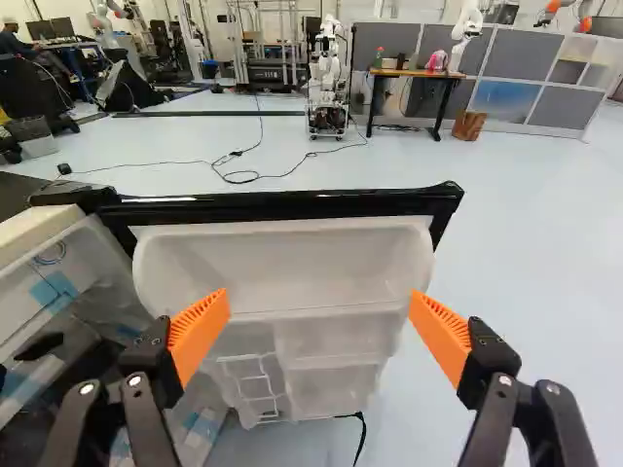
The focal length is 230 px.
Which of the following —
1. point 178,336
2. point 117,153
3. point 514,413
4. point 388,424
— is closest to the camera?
point 514,413

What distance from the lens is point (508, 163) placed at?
2.46 metres

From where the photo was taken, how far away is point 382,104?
3.22 meters

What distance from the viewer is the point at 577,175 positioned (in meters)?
2.29

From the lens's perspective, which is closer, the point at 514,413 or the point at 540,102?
the point at 514,413

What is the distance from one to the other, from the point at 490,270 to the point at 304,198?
1435mm

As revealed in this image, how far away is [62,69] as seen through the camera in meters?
3.93

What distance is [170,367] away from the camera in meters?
0.11

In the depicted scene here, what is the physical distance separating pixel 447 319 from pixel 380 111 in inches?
148.27

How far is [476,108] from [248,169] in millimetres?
3160

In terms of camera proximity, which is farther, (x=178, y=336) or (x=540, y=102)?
(x=540, y=102)

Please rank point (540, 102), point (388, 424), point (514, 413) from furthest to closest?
1. point (540, 102)
2. point (388, 424)
3. point (514, 413)

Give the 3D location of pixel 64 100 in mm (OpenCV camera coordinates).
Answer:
(-3522, -1979, 3035)

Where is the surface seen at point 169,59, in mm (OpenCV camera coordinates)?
(-3937, -4823, 5924)

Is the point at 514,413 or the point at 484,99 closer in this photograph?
the point at 514,413

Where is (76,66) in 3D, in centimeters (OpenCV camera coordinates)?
(-447.6, -326.1, 401.5)

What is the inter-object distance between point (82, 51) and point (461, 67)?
6.61 meters

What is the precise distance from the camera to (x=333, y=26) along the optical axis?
88.68 inches

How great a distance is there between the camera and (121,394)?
0.10 metres

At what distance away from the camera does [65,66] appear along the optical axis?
13.069 ft

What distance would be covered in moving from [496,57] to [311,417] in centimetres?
411.1

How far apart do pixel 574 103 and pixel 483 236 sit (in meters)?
3.18

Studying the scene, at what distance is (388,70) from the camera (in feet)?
8.59
